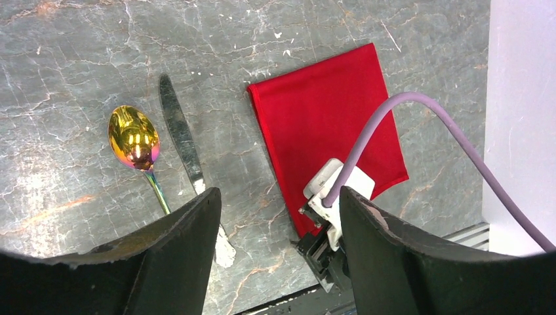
Q: If the gold-bowled spoon seen at [134, 141] were knocked straight sideways toward the closer of the photo's left and right edges, which edge would it head for, right or left?
A: left
Q: Between the dark knife seen at [176, 123] and the image centre, which has the smaller pixel x-coordinate, the centre or the object?
A: the object
Q: Would a rule saying the gripper must be to the left of the gold-bowled spoon seen at [134, 141], in the camera's view, be satisfied?
A: no
